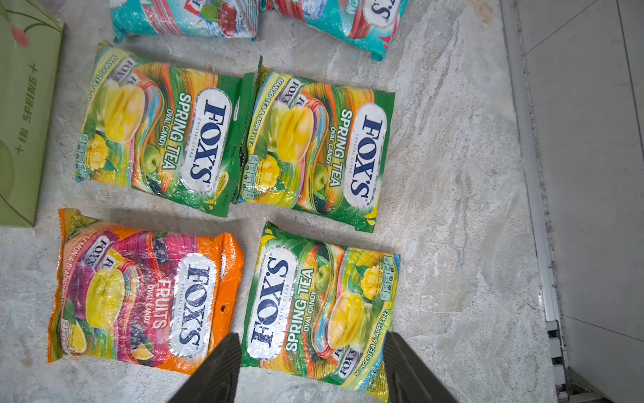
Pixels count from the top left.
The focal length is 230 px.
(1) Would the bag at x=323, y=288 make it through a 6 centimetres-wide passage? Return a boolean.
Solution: False
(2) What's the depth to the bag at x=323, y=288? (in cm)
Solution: 22.1 centimetres.
